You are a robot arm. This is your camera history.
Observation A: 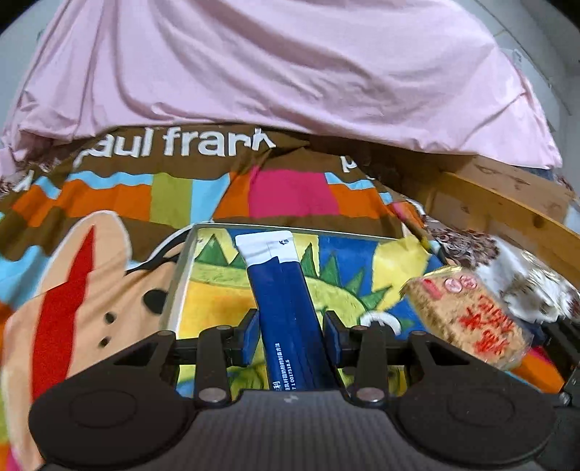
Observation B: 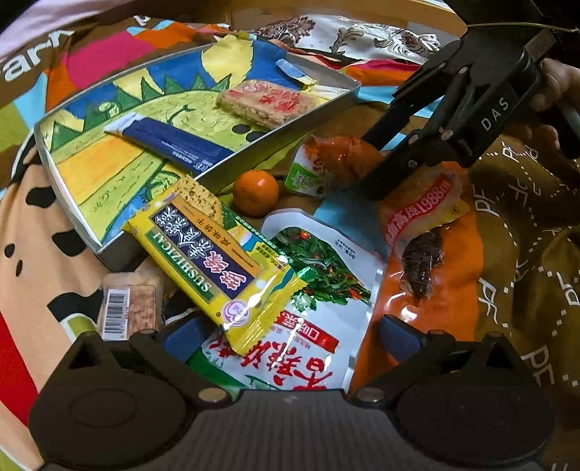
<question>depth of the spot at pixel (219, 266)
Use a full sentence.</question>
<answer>From the lens, the spot at pixel (219, 266) is about 129 millimetres away.</answer>
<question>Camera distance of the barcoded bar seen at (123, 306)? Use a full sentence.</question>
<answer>Measured from the camera, the barcoded bar seen at (123, 306) is 118 millimetres away.</answer>
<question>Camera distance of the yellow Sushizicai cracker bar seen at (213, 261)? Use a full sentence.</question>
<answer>In this image, the depth of the yellow Sushizicai cracker bar seen at (213, 261) is roughly 130 millimetres.</answer>
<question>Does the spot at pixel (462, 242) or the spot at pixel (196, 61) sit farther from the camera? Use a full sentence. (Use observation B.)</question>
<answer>Comparing the spot at pixel (196, 61) and the spot at pixel (462, 242), the more distant object is the spot at pixel (196, 61).</answer>
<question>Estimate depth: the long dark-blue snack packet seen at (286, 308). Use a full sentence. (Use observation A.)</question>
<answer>Relative to the camera, the long dark-blue snack packet seen at (286, 308) sits at a depth of 151 millimetres.</answer>
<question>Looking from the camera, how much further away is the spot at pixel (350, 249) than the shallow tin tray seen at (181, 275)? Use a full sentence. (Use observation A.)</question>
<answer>The camera's distance to the spot at pixel (350, 249) is greater than its distance to the shallow tin tray seen at (181, 275) by 94 millimetres.</answer>
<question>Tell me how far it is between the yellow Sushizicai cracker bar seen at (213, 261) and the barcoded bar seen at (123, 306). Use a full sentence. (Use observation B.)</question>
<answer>The 3D distance between the yellow Sushizicai cracker bar seen at (213, 261) and the barcoded bar seen at (123, 306) comes to 56 millimetres.</answer>
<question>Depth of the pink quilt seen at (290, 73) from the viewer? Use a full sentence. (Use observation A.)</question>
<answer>In camera coordinates, the pink quilt seen at (290, 73) has a depth of 467 millimetres.</answer>
